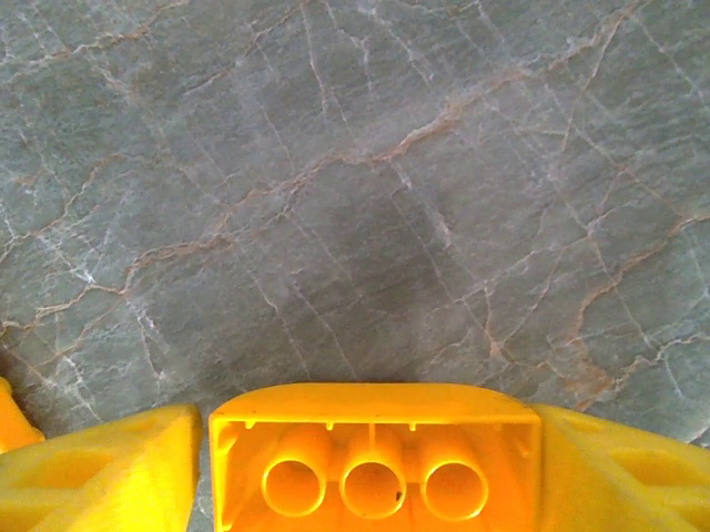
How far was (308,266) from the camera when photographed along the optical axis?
0.104 m

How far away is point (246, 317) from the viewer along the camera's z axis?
106 millimetres

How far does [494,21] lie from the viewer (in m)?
0.098

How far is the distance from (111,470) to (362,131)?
81 millimetres

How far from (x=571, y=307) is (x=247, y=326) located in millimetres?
77

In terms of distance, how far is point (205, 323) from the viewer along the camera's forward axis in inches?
4.21

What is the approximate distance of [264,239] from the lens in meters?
0.105

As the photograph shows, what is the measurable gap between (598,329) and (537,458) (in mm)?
35

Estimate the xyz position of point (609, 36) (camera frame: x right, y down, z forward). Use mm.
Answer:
(56, -51, 96)

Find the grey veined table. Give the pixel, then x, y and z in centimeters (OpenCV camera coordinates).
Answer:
(355, 200), at (-0.1, -1.5, 10.2)

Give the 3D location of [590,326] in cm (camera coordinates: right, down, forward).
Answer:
(5.4, 1.5, 10.0)

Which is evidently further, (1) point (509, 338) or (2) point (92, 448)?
(1) point (509, 338)

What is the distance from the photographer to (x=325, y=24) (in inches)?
3.96

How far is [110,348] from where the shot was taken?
0.358 ft

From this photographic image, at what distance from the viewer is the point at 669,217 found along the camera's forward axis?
0.097 metres

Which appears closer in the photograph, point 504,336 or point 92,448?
point 92,448

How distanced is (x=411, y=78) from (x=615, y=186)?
5.3 centimetres
